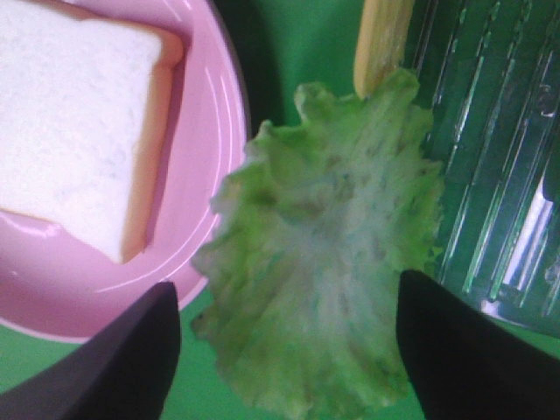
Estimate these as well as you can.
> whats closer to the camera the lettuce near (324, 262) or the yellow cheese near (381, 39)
The yellow cheese.
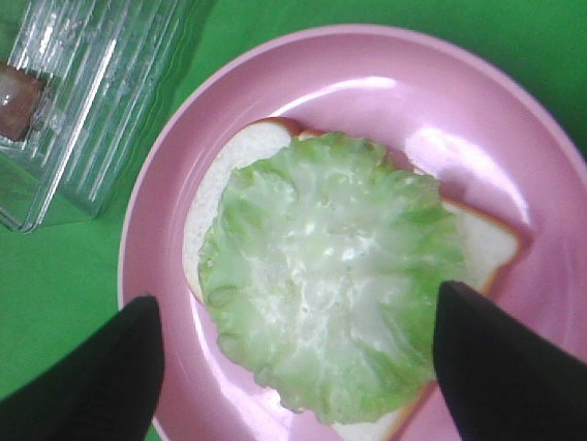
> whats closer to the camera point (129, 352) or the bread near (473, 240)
Point (129, 352).
